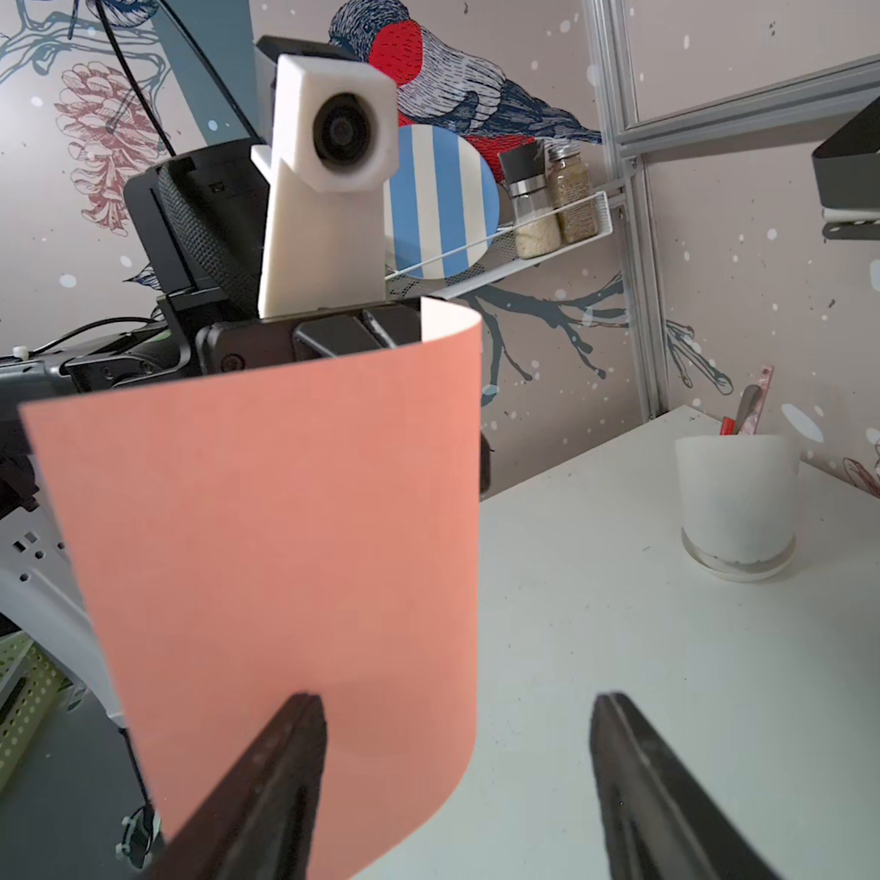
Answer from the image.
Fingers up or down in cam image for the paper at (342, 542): up
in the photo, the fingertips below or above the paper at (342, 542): below
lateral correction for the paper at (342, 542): left: 2 cm
